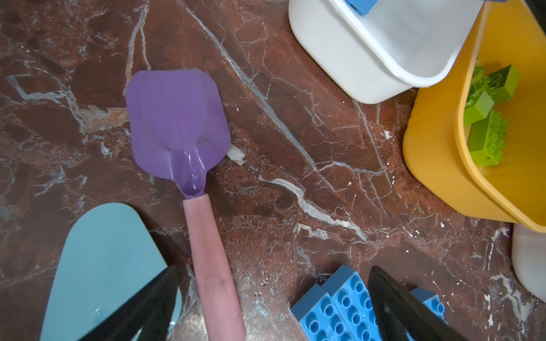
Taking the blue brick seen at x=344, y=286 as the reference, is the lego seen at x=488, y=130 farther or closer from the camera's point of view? farther
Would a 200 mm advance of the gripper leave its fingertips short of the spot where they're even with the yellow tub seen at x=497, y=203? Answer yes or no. no
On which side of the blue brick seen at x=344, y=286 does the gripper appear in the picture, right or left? left
